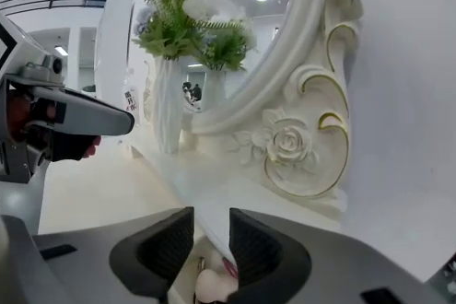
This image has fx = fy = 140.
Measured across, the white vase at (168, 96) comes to 6.4 centimeters.
